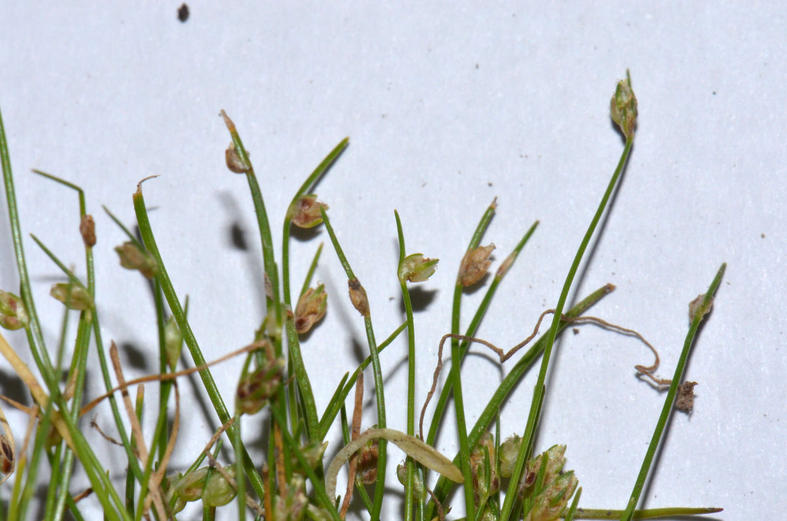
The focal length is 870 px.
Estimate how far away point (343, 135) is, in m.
0.059
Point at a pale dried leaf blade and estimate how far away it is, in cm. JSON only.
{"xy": [402, 443], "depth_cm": 4.6}
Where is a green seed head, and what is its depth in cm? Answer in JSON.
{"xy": [624, 107], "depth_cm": 5.2}
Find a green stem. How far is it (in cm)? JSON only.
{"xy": [190, 334], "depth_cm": 4.9}
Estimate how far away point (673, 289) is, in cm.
5.6
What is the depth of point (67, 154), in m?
0.061
